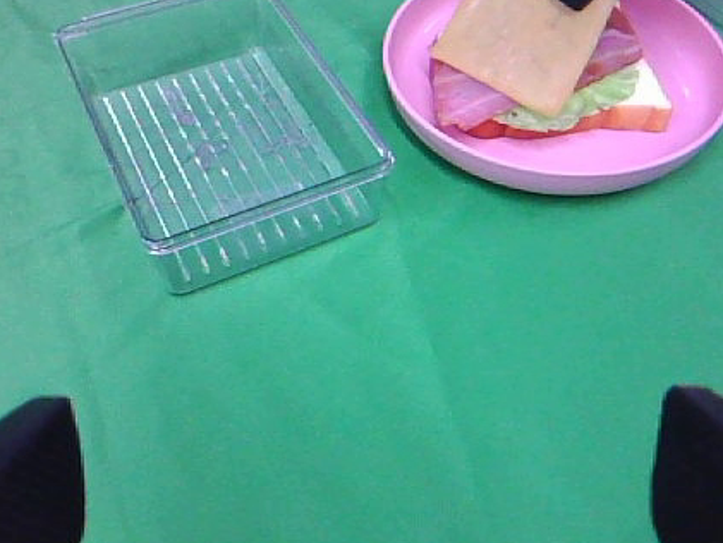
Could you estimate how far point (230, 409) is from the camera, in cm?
Around 40.1 centimetres.

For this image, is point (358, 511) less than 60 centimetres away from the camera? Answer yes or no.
yes

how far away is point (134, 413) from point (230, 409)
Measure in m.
Roughly 0.044 metres.

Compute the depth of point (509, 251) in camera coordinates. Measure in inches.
Estimated at 18.1 inches.

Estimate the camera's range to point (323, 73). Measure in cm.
Depth: 47.5 centimetres.

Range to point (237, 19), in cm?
I'd say 54.3 centimetres.

